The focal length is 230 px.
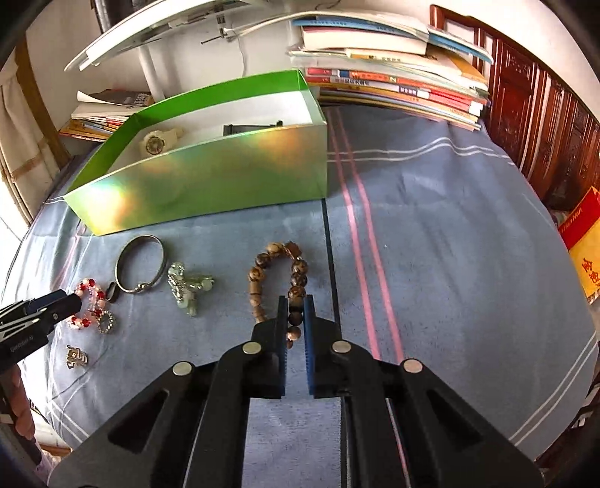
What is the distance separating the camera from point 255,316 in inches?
5.63

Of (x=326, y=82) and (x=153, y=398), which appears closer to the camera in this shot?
(x=153, y=398)

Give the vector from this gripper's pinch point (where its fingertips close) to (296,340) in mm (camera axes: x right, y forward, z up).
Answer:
(-1, 5, -23)

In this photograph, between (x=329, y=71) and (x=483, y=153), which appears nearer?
(x=483, y=153)

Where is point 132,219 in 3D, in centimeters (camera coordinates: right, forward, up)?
(-16.8, 19.1, 2.5)

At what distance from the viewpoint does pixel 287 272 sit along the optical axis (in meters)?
0.163

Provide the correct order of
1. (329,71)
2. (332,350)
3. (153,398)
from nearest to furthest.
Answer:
(153,398), (332,350), (329,71)

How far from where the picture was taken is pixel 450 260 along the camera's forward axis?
6.01 inches

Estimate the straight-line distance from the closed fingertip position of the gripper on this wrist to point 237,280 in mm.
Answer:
56

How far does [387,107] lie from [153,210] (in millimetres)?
345

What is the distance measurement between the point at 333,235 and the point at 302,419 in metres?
0.130

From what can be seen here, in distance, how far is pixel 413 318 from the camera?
133mm

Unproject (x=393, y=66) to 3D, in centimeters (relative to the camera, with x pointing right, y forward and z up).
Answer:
(13.5, 22.9, 24.7)

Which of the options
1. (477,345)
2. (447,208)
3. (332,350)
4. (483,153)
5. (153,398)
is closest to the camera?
(153,398)

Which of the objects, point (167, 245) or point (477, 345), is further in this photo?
point (167, 245)

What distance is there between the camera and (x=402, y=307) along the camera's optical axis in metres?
0.138

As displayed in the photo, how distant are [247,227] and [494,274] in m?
0.216

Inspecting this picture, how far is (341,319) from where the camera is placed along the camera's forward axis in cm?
14.0

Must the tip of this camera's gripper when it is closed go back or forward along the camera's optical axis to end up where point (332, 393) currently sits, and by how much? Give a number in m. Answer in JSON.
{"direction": "back", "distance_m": 0.065}

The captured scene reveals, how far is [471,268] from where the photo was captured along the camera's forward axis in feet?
0.479

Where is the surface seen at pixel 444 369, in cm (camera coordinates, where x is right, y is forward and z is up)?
(9.4, 10.8, -8.0)

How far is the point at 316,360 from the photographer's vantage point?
0.074 metres

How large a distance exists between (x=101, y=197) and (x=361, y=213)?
24.4cm

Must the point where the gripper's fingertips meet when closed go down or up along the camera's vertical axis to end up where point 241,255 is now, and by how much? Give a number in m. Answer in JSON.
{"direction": "up", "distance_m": 0.027}

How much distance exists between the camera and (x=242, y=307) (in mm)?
150

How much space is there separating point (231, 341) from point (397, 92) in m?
0.388

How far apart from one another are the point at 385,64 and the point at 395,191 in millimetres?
206
